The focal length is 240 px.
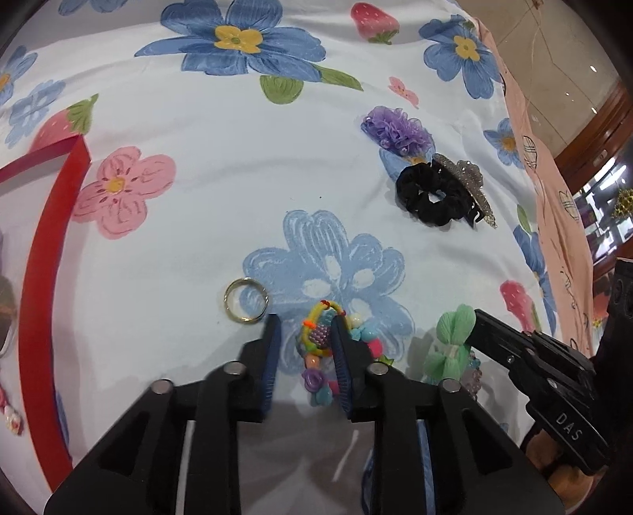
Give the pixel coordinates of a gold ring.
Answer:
(245, 298)

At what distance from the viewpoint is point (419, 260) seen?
0.175 metres

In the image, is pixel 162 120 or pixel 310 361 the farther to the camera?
pixel 162 120

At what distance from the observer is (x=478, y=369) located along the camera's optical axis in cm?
14.1

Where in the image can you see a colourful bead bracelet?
(316, 337)

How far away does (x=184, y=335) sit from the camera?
0.105m

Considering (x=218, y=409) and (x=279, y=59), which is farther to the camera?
(x=279, y=59)

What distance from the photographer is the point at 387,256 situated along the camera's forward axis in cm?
16.6

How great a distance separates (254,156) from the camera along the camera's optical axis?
0.542 ft

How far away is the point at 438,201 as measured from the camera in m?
0.191

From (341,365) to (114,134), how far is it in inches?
9.05

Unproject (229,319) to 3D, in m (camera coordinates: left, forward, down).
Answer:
(0.038, 0.117, 0.029)

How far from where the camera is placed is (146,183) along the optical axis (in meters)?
0.132

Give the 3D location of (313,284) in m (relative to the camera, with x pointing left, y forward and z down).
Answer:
(-0.004, 0.139, 0.013)

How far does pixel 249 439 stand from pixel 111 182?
0.594ft

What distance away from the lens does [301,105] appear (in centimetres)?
21.3

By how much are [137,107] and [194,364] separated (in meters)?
0.219

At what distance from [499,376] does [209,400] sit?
0.223 metres

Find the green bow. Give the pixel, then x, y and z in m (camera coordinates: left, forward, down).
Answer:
(453, 340), at (-0.074, 0.102, 0.040)

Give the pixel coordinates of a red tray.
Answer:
(47,258)

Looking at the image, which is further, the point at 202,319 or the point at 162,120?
the point at 162,120
